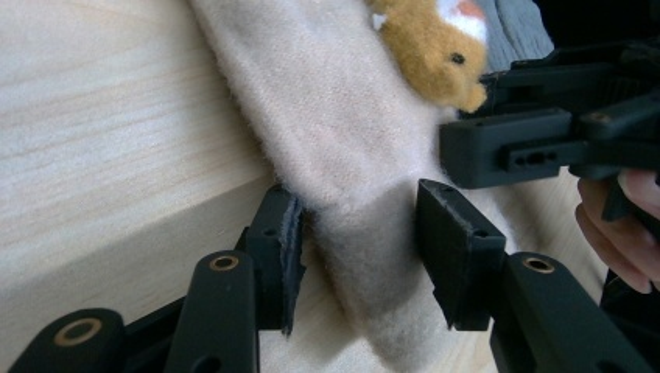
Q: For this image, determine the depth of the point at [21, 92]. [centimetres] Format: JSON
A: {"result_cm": 7.9}
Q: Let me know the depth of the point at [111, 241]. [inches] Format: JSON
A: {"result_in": 3.2}
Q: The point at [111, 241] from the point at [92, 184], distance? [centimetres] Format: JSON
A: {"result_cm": 1.5}
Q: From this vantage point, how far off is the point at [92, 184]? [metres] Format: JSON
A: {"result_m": 0.082}
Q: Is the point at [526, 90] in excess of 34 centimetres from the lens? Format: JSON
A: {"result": false}
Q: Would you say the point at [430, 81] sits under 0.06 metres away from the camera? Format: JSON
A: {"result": false}
